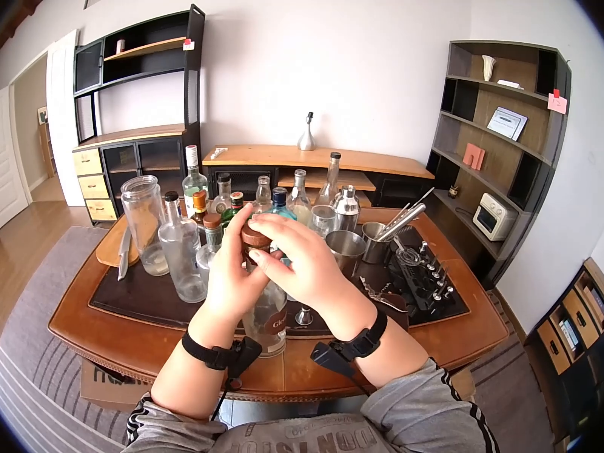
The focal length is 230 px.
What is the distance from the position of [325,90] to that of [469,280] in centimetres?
165.7

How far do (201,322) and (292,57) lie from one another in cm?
171.0

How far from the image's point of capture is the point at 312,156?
1.810 metres

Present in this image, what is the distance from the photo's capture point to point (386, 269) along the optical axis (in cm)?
68.8

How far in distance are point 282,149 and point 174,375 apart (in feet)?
5.633

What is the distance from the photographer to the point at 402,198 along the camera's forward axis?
69.99 inches

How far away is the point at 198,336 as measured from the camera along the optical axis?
0.254m

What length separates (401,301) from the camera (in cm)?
56.7

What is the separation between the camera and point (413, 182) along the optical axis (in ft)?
5.916

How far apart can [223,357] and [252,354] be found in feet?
0.190

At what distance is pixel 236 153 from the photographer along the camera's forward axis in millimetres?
1597

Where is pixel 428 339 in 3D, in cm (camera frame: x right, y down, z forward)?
(31.8, 28.6, 47.0)

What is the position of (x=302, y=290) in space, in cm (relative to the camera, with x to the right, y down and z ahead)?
(0.1, 7.3, 25.9)

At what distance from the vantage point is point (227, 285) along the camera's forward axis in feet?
0.836

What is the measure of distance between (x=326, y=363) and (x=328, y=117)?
1.958 metres

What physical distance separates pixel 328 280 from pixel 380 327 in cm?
11.0

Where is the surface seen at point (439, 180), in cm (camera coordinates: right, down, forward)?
(138.2, -44.8, 200.9)

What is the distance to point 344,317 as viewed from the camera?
0.894 ft
